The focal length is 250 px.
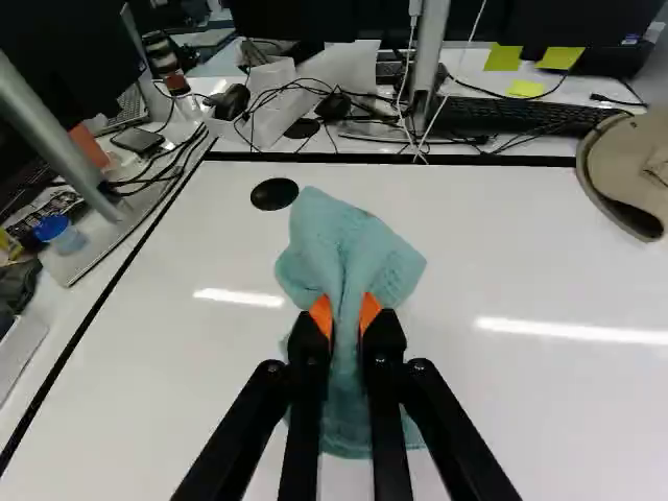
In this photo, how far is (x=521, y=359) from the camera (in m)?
0.274

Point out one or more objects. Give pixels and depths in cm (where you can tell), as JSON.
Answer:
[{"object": "black disc", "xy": [275, 195], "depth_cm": 45.0}, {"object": "cables", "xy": [303, 89]}, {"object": "green towel", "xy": [350, 257], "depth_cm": 15.5}]

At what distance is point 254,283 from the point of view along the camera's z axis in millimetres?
345

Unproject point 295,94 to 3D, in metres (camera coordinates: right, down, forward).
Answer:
(-0.107, -0.373, 0.560)

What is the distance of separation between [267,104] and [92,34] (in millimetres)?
344

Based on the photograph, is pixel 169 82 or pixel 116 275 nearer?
pixel 116 275

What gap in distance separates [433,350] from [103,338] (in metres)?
0.399

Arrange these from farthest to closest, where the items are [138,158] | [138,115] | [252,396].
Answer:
[138,115]
[138,158]
[252,396]

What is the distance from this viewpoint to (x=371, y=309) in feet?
0.459

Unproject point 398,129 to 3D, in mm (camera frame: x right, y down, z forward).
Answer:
(118, -278, 534)

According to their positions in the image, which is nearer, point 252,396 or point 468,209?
point 252,396

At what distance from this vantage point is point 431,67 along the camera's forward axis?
1.389 ft

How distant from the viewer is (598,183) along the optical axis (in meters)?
0.415

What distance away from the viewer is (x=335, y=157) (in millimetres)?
512

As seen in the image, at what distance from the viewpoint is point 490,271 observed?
34.1cm

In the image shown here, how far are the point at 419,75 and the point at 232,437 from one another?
551 mm

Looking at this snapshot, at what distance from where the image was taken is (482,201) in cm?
41.8

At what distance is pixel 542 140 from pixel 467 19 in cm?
27.1
